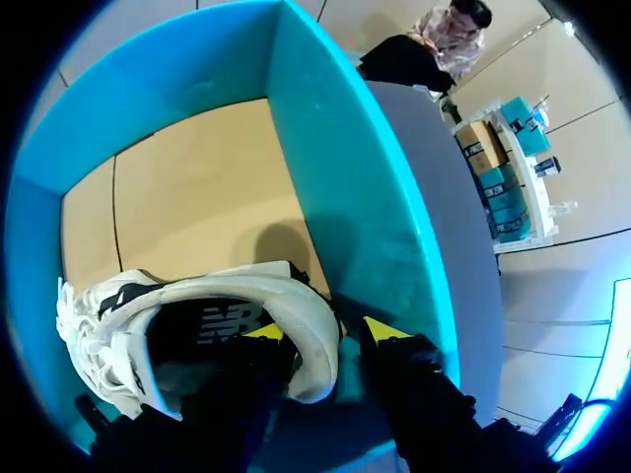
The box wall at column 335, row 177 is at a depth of 11.6 cm.
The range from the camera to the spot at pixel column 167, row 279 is 14.9 cm.
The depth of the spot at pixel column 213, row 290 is 9.1 cm.
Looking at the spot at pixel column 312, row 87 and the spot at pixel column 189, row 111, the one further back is the spot at pixel column 189, row 111.
